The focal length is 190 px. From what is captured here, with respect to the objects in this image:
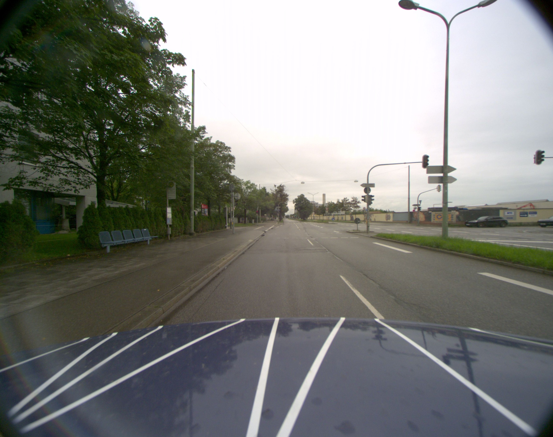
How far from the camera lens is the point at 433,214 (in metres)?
32.4

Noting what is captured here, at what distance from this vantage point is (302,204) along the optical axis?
78461mm

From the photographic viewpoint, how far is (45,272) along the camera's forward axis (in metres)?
5.20

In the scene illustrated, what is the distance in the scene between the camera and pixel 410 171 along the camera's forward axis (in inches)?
1492

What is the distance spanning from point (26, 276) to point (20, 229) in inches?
49.6

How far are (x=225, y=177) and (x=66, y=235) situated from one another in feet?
40.2

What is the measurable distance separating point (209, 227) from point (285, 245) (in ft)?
31.0

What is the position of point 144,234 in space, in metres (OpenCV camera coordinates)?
(-6.52, 0.69, 9.50)

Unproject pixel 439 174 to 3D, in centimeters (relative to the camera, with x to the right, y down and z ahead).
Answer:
(712, -203, 854)

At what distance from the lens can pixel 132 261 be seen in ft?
22.6

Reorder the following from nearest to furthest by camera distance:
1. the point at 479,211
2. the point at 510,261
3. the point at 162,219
the point at 510,261
the point at 162,219
the point at 479,211

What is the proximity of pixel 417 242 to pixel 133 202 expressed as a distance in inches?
1287

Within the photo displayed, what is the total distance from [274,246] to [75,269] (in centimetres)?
804

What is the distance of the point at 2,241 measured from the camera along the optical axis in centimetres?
474

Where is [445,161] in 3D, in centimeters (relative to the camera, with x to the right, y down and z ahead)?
(724, -256, 837)

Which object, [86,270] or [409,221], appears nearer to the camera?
[86,270]

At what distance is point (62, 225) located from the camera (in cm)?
1775

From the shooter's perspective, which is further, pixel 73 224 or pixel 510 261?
pixel 73 224

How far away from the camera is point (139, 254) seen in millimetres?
8017

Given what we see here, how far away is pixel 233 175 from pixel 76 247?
16.5 m

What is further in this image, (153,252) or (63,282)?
(153,252)

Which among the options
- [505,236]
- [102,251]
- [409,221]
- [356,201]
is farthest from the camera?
[356,201]

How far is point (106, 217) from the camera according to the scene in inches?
298
